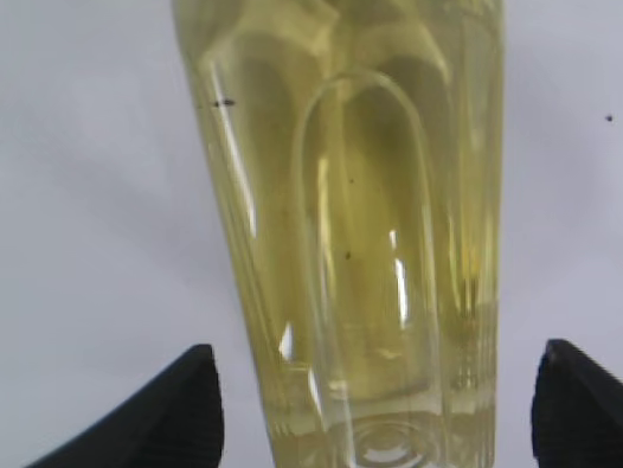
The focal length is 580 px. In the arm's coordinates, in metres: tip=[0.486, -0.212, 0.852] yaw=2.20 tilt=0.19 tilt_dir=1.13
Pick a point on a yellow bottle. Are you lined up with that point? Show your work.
Yellow bottle: pixel (348, 90)
Going straight down, the gripper lands at: (352, 205)
Error right in the image ≈ -0.001 m
Error up in the image ≈ 0.036 m
Image right, in the arm's axes = (cos(yaw), sin(yaw)) = (cos(2.20), sin(2.20)) = (-0.589, 0.808)
Image up, in the arm's axes = (-sin(yaw), cos(yaw)) = (-0.808, -0.589)
Move = error right · image right + error up · image up = -0.001 · (-0.589, 0.808) + 0.036 · (-0.808, -0.589) = (-0.028, -0.022) m
Goal = tip + move = (0.486, -0.212) + (-0.028, -0.022) = (0.458, -0.234) m
Length of the move = √((-0.028)² + (-0.022)²) = 0.036 m
Lined up (within 0.02 m)? 0.036 ≥ 0.02, so no
